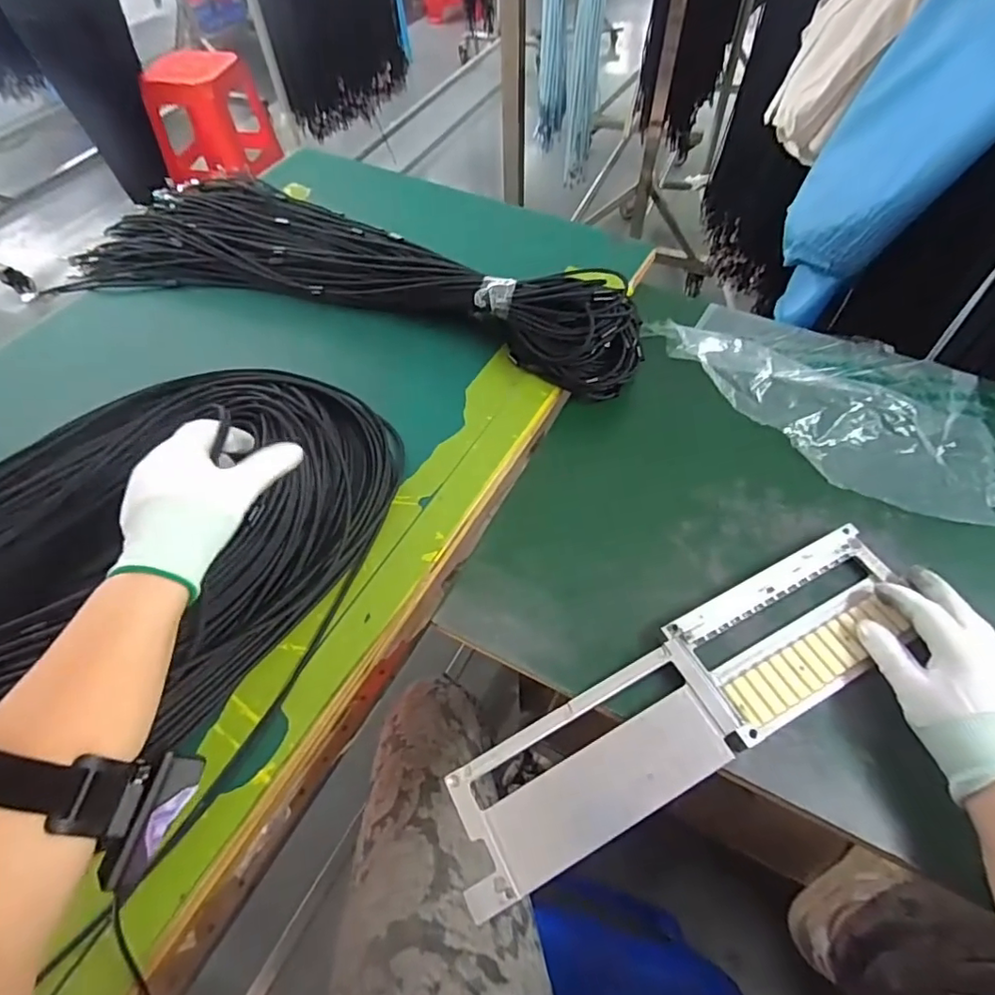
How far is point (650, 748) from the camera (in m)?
0.406
